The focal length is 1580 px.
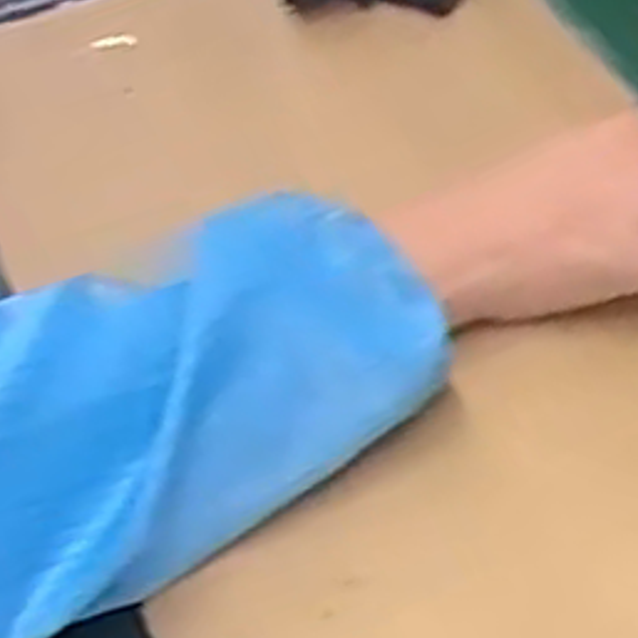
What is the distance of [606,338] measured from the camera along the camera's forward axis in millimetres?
618

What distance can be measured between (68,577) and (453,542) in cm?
13.3

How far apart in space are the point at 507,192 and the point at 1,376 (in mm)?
217

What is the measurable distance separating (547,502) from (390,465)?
0.200 ft

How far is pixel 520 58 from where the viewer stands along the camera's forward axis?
820mm

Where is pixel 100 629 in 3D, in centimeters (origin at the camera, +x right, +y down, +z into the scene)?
(-7.4, 10.6, 55.3)

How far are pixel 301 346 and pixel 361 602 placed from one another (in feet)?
0.301

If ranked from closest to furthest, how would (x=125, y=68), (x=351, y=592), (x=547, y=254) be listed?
(x=351, y=592)
(x=547, y=254)
(x=125, y=68)

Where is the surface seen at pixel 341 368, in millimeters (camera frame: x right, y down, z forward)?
(8, 18, 568)

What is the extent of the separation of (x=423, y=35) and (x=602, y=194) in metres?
0.241

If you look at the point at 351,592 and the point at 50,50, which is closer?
the point at 351,592

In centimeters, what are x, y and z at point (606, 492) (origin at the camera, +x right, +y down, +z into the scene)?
(10.3, 6.2, 56.5)

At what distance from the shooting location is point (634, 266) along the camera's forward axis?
61.3 cm

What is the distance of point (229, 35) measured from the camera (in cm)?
81.7

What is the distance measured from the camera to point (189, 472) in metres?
0.556

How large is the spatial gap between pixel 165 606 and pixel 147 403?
0.072 m

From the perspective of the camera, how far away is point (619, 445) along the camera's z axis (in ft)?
1.901

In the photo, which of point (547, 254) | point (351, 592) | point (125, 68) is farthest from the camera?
point (125, 68)

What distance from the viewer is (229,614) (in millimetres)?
555

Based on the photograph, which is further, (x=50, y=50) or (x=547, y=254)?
(x=50, y=50)

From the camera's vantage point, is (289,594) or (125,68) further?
(125,68)

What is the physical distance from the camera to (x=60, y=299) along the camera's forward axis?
1.873 feet

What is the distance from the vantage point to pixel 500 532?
0.561 meters
